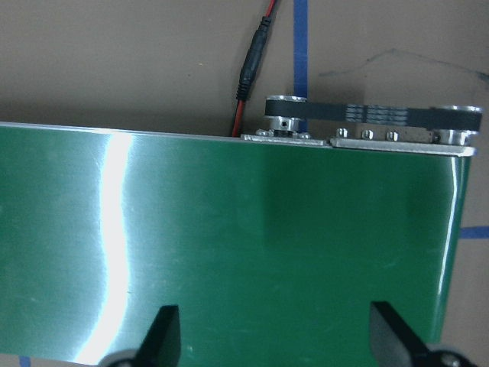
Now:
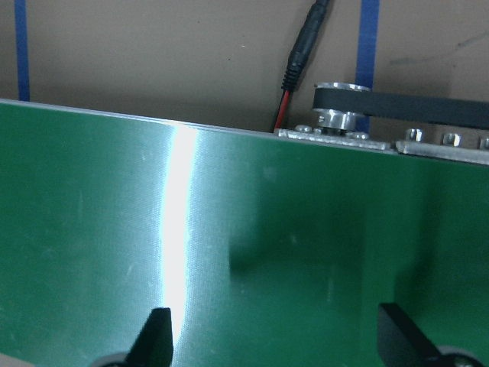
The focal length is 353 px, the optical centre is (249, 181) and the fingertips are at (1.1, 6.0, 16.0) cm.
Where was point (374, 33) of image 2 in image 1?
[305, 52]
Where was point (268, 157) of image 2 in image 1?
[238, 158]
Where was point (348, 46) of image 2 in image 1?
[286, 63]
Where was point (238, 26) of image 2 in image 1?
[195, 47]
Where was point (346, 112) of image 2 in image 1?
[291, 117]
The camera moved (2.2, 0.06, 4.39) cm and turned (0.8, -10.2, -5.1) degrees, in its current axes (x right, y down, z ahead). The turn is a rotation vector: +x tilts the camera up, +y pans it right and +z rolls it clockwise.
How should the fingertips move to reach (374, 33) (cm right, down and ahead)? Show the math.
Match in image 1: (305, 52)
Lens distortion: small
Without the rotation = (305, 52) rotated by (-0.8, 10.2, 5.1) degrees = (383, 60)
Shift in y = 60 − 33 = 27 px
Pixels from centre = 60 − 181 = -121 px
Depth = (focal length × move down − pixels from centre × move ahead) / shift = (353 × 0.06 − (-121) × 4.39) / 27 = (21.18 − (-531.19)) / 27 = 552.37 / 27 = 20.5 cm
Right of the camera = (x − centre x) × depth / focal length = (374 − 249) × 20.5 / 353 = 7.3 cm
Down from the camera = (y − centre y) × depth / focal length = (33 − 181) × 20.5 / 353 = -8.6 cm
Offset = (right, down, depth) − fingertips = (7.3, -8.6, 20.5) − (1.1, 6.0, 16.0) = (6.2, -14.6, 4.5) cm
Is that point where the fingertips would close? no
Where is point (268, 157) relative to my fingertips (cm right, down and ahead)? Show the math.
Match in image 1: (238, 158)
Lens distortion: small
Without the rotation = (238, 158) rotated by (-0.8, 10.2, 5.1) degrees = (303, 165)
Shift in x = 303 − 268 = 35 px
Pixels from centre = 303 − 249 = 54 px
Depth = (focal length × move right − pixels from centre × move ahead) / shift = (353 × 2.2 − 54 × 4.39) / 35 = (776.6 − 237.06) / 35 = 539.54 / 35 = 15.4 cm
Right of the camera = (x − centre x) × depth / focal length = (268 − 249) × 15.4 / 353 = 0.8 cm
Down from the camera = (y − centre y) × depth / focal length = (157 − 181) × 15.4 / 353 = -1.0 cm
Offset = (right, down, depth) − fingertips = (0.8, -1.0, 15.4) − (1.1, 6.0, 16.0) = (-0.3, -7.0, -0.6) cm
Is that point where the fingertips would close? no
